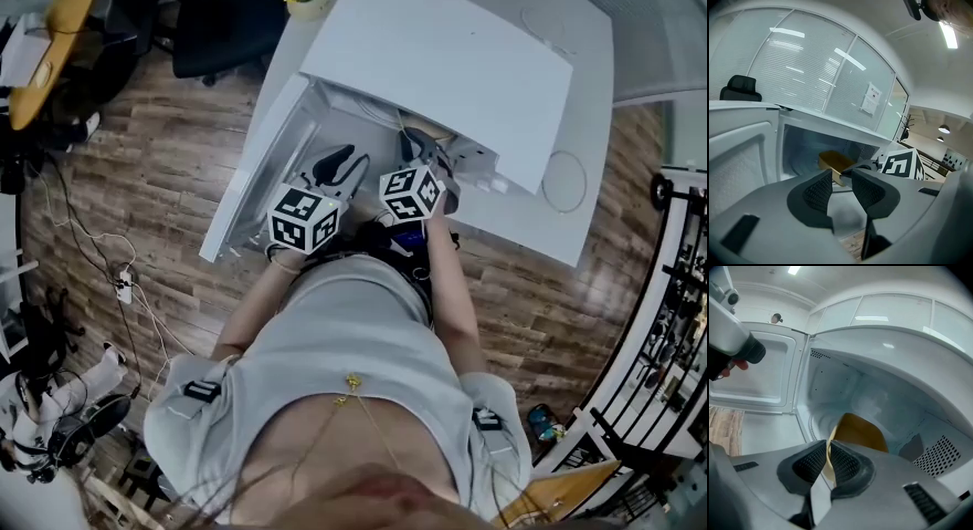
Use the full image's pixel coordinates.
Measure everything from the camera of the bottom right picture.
Question: Please report the distance between the lens and the yellow container seen at (860, 430). Measure in centimeters. Roughly is fine.
Answer: about 19 centimetres

Question: Give me the direct distance from the yellow container seen at (860, 430) to point (794, 377). Measure in centimeters. Roughly is fine.
Answer: about 22 centimetres

Question: What's the range from the camera to point (864, 392) in centimeters? Roughly is fine.
Answer: about 35 centimetres

Question: Along the viewing direction, how far away is point (792, 377) in centimeters? Roughly is fine.
Answer: about 17 centimetres

Question: Is point (839, 368) nearer the camera than point (794, 377), or is it the reverse?
Answer: point (794, 377)

Question: How far is point (871, 433) from where the picture was taken in centimeters? Roughly is fine.
Answer: about 18 centimetres

